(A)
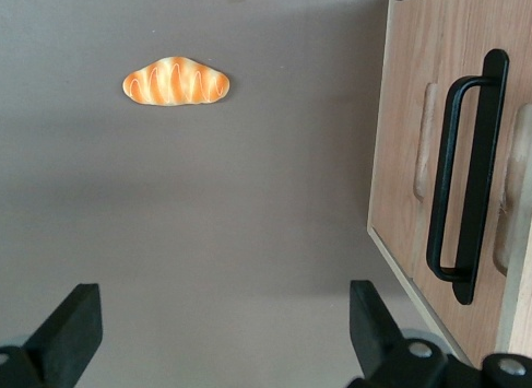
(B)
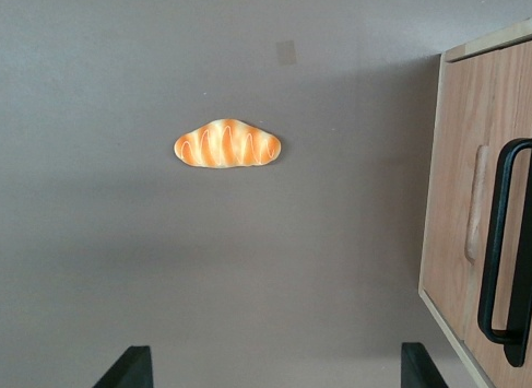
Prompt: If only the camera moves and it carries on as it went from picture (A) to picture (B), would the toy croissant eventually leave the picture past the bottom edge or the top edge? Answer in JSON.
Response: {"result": "the bottom edge"}

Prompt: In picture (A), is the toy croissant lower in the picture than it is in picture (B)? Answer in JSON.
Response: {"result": "no"}

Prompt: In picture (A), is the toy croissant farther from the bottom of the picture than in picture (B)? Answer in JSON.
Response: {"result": "yes"}

